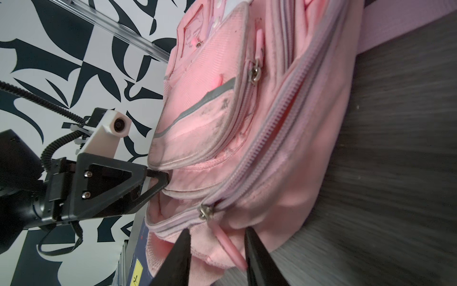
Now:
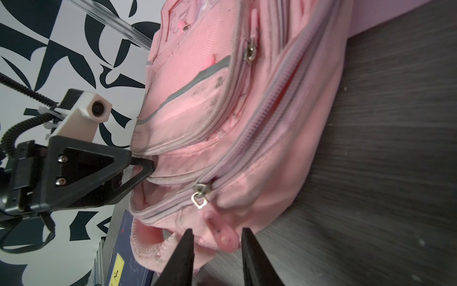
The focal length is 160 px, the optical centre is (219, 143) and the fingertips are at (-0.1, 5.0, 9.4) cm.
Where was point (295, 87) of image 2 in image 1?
[295, 114]
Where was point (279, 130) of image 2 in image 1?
[279, 159]
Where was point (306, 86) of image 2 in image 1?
[306, 113]
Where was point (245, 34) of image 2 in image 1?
[250, 56]
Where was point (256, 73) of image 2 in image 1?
[262, 93]
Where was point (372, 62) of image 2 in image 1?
[386, 79]
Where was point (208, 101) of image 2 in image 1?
[214, 122]
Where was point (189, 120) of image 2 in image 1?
[197, 139]
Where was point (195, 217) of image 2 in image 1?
[201, 237]
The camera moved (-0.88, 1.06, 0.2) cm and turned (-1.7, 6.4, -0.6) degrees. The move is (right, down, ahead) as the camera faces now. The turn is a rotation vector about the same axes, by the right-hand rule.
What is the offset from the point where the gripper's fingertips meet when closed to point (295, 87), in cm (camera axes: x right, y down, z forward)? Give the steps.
Same point in image 1: (295, 114)
Lens distortion: small, but non-square pixels can throw off triangulation
Depth by eye: about 7.7 cm
Right of the camera: about 3.7 cm
Down from the camera: about -2.5 cm
Offset = (right, down, depth) - fingertips = (3.7, -2.5, 7.7) - (-0.1, 5.0, 9.4) = (3.8, -7.5, -1.7) cm
If I closed now, would that point be between the fingertips? no
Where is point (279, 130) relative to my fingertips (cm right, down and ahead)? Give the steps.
Same point in image 1: (279, 159)
Lens distortion: small, but non-square pixels can throw off triangulation
Depth by eye: about 8.0 cm
Right of the camera = (x - centre x) * depth / focal length = (279 - 219) * 8.0 / 160 = 3.0 cm
Down from the camera = (y - centre y) * depth / focal length = (130 - 143) * 8.0 / 160 = -0.7 cm
Offset = (right, down, depth) - fingertips = (3.0, -0.7, 8.0) - (-0.1, 5.0, 9.4) = (3.1, -5.7, -1.4) cm
If I closed now, would that point be between the fingertips? no
